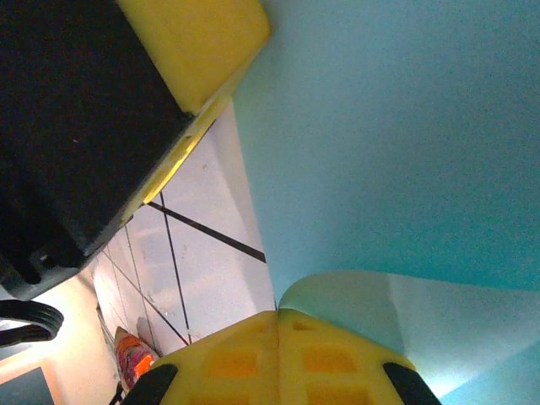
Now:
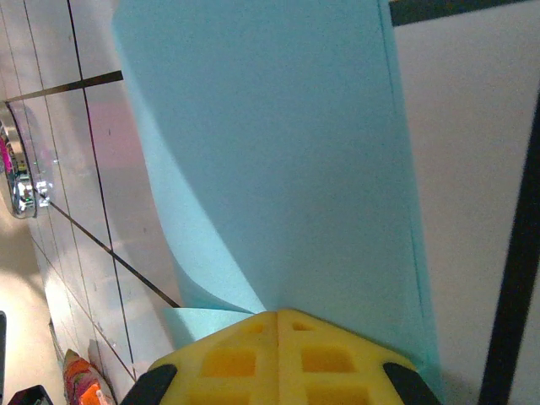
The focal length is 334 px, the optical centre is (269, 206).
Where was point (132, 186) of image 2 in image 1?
hidden
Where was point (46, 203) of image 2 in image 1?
hidden
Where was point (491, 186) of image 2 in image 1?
out of view
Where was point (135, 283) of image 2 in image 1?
[191, 235]
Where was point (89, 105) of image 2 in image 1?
hidden
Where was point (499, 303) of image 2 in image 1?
out of view
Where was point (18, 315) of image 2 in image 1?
[69, 300]
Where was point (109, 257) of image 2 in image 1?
[160, 215]
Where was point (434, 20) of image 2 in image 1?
out of view
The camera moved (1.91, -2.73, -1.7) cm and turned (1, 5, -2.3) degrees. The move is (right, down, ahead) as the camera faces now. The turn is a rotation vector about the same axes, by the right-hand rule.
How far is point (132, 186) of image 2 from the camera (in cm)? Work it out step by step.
Match in image 1: hidden, so can't triangulate
Estimated depth ≈ 15.7 cm
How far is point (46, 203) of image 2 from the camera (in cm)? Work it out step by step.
Match in image 1: hidden, so can't triangulate
Estimated depth ≈ 34.4 cm
